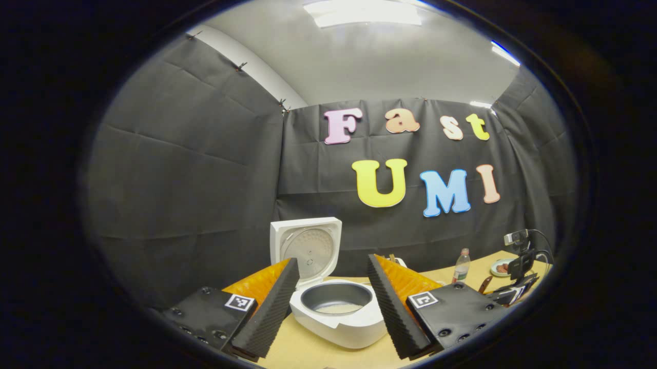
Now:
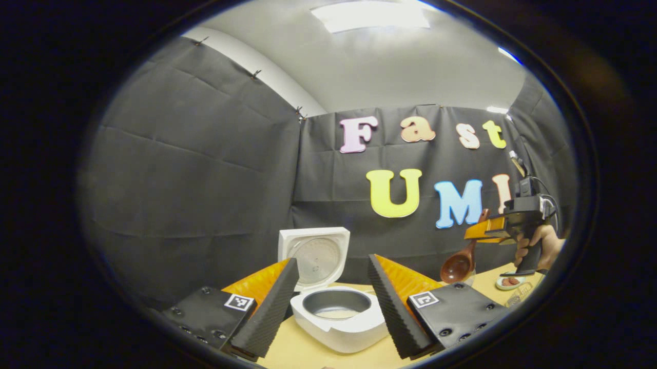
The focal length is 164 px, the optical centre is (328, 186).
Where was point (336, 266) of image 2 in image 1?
[330, 258]
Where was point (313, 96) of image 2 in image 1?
[294, 89]
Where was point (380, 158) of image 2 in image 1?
[365, 148]
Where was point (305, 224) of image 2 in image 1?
[291, 217]
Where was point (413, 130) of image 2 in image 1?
[397, 122]
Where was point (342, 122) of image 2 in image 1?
[326, 114]
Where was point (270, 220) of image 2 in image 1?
[255, 215]
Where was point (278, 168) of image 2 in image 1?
[262, 161]
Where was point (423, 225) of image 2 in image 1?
[411, 214]
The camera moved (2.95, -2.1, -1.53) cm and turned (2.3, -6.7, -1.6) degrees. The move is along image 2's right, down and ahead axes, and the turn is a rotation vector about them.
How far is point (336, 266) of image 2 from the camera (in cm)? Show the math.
Same point in image 1: (330, 258)
Lens distortion: too large to triangulate
Depth by eye ≈ 56.9 cm
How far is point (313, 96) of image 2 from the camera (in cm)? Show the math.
Same point in image 1: (294, 89)
Lens distortion: too large to triangulate
Depth by eye ≈ 269.0 cm
